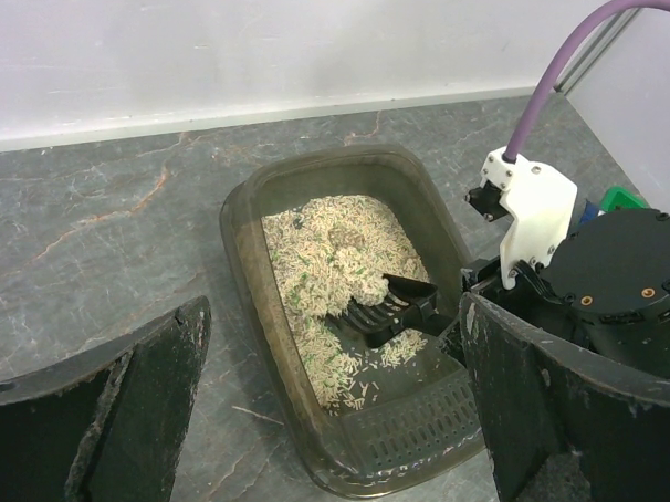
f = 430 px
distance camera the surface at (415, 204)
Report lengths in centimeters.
55.2 cm.
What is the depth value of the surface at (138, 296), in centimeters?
46.9 cm.
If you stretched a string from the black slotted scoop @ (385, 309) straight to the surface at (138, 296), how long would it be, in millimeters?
271 mm.
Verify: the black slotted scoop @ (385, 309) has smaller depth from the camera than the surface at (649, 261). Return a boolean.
False
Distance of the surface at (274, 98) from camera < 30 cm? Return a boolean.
False
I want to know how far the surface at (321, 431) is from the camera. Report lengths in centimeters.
36.4 cm.
